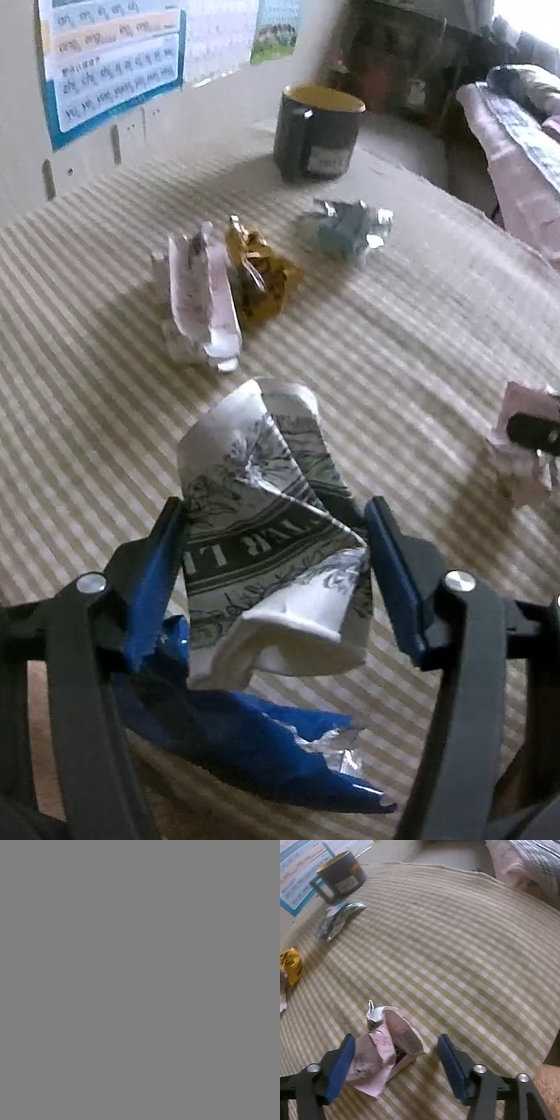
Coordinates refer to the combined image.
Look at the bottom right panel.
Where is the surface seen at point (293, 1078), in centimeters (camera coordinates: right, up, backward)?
(-6.4, -5.0, -5.1)

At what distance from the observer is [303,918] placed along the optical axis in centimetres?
30.1

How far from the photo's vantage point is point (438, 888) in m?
0.212

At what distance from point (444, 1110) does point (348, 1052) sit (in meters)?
0.086

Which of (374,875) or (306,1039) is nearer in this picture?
(306,1039)

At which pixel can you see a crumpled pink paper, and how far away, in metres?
(375, 1064), 0.095 metres

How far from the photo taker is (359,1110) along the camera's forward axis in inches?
4.00

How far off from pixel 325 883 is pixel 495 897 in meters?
0.301

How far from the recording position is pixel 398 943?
0.177m

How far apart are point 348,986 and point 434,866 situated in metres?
0.267

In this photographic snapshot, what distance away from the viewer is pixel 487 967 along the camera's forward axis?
14.0cm

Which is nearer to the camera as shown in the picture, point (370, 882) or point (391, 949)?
point (391, 949)

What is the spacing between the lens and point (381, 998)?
15.0 cm

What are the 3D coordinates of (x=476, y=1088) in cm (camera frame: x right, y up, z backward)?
(3.0, -5.1, -6.2)

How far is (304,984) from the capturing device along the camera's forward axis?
0.623ft

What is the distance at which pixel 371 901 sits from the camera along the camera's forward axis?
0.238m

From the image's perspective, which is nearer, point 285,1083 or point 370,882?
point 285,1083

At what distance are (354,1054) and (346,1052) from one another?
1.4 cm
